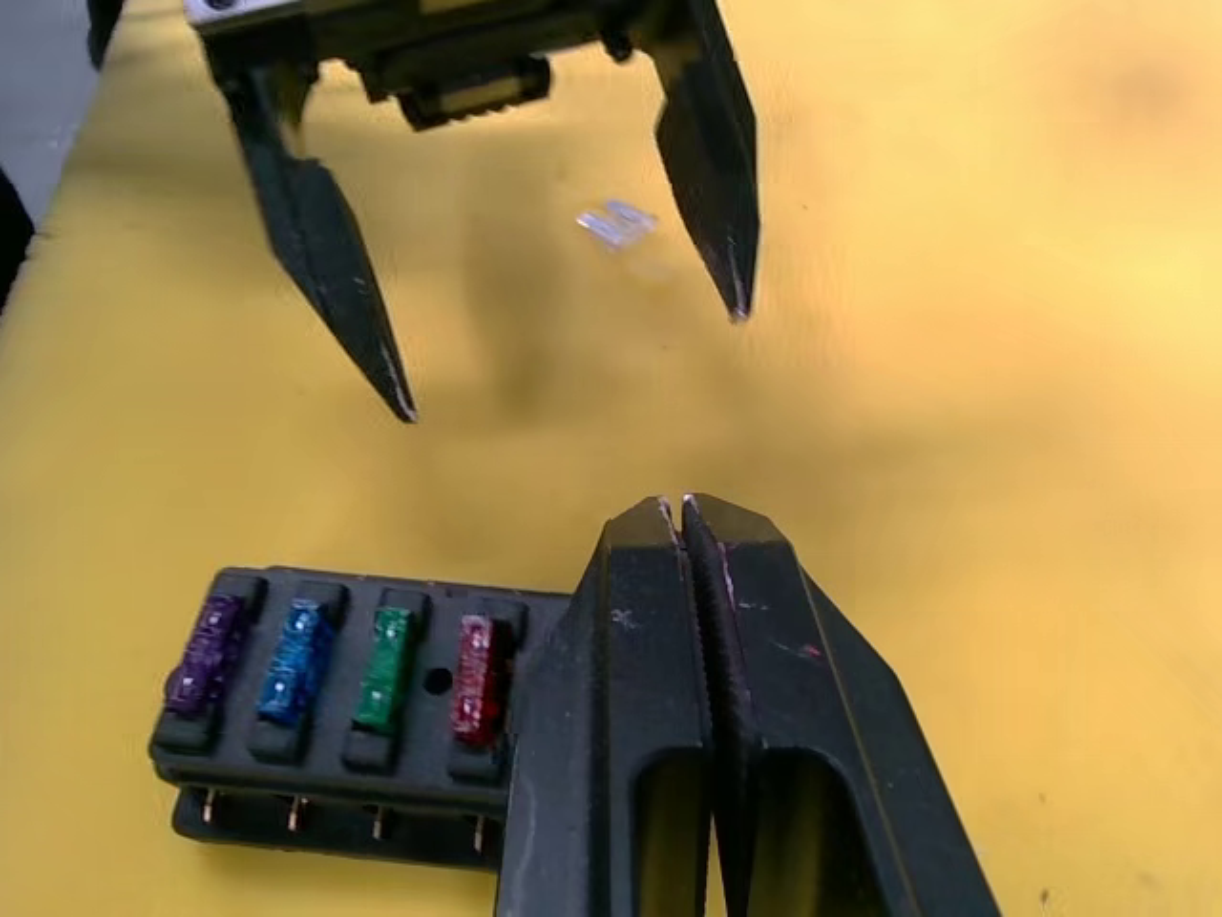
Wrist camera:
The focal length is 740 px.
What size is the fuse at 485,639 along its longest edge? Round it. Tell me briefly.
Around 2 cm, longest side.
